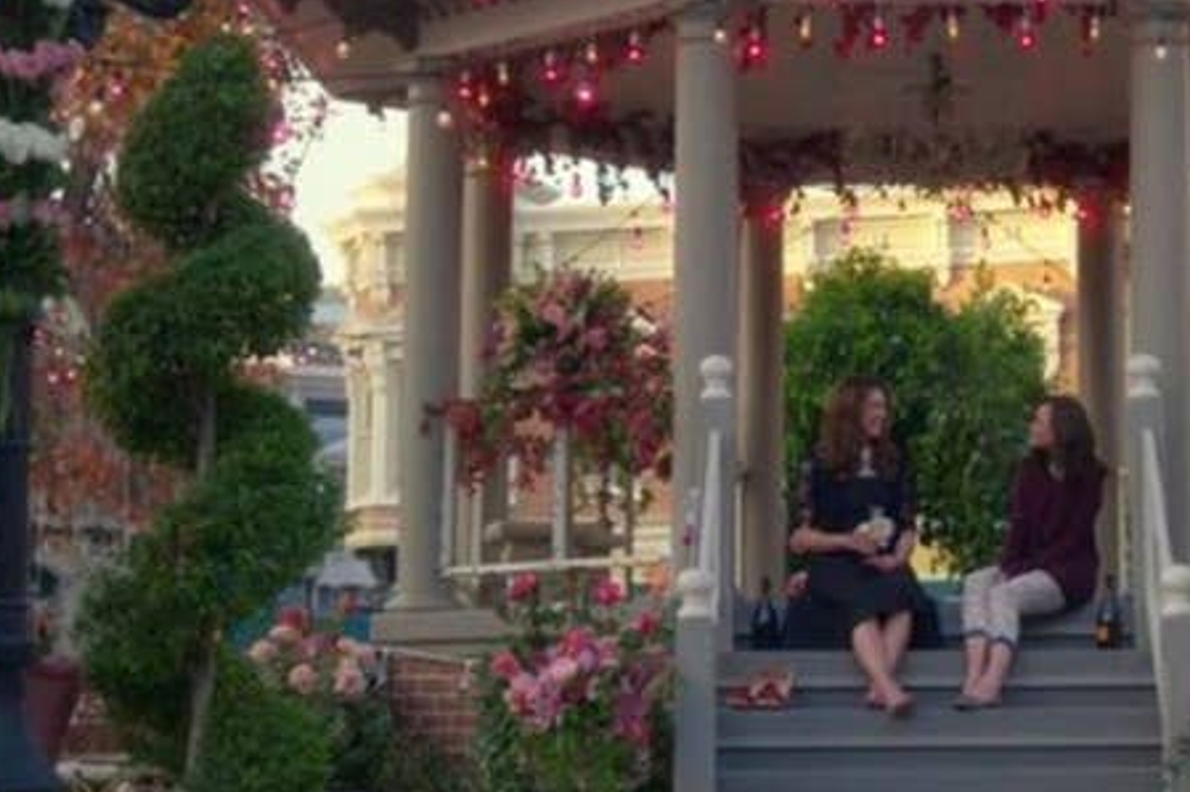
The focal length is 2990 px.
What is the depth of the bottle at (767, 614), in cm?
1426.6
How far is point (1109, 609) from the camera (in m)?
13.62
